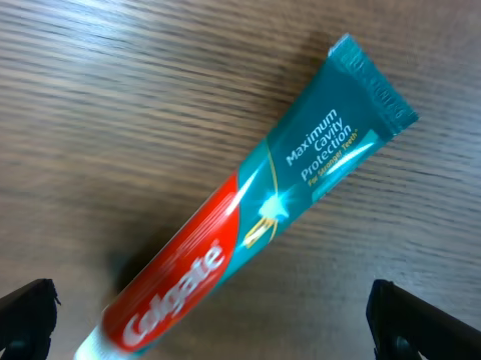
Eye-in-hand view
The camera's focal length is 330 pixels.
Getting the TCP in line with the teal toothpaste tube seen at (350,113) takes 0.040 m to the right and 0.049 m up.
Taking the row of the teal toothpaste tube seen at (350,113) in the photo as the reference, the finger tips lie below it.
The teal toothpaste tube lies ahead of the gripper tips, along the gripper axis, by 0.022 m.
